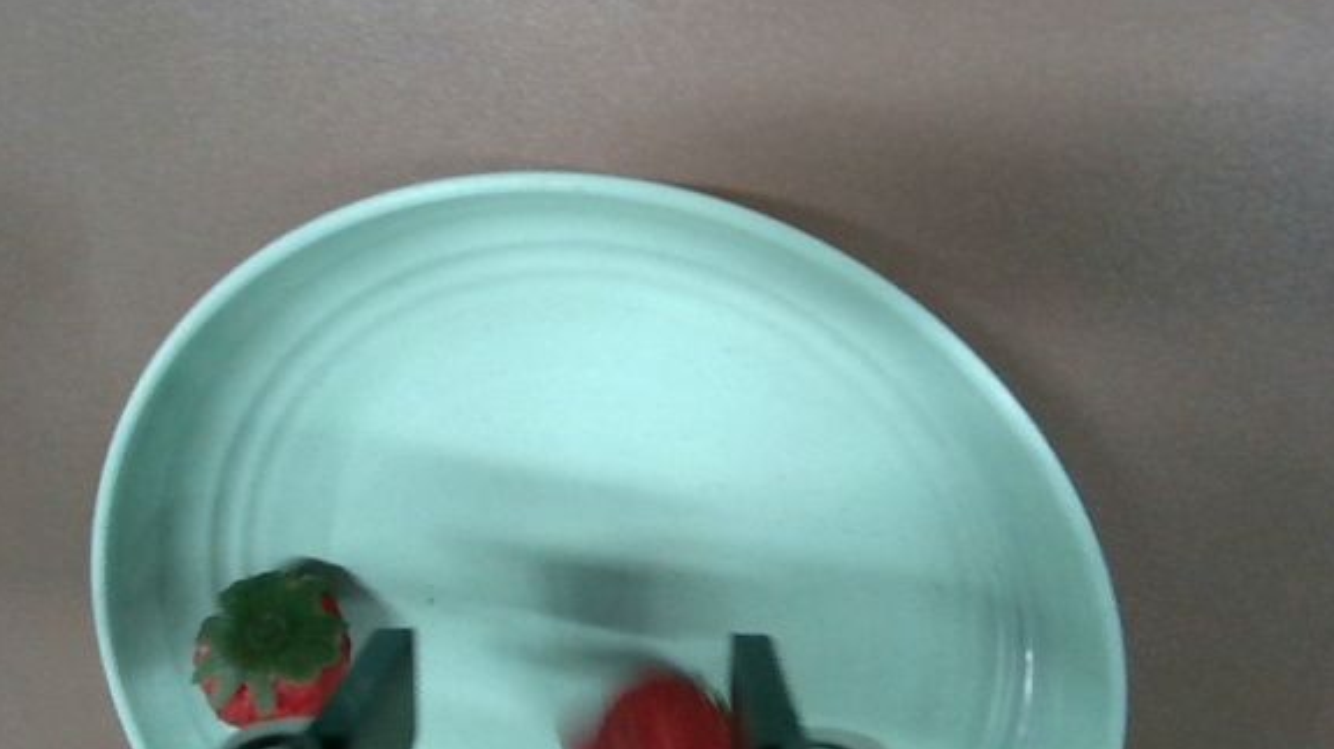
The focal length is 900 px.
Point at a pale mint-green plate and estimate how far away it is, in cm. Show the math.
Position in the image: (606, 423)
Edges: (93, 544), (1096, 544)
Size in pixels = 1096 - 93 = 1003 px
Real size: about 18.6 cm
Distance = focal length * real size / size in pixels = 900 * 18.6 / 1003 = 16.7 cm
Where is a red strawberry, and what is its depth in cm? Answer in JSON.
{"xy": [272, 655], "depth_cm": 18.0}
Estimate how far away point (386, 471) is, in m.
0.190
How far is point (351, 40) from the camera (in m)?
0.168
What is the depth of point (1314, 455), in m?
0.159
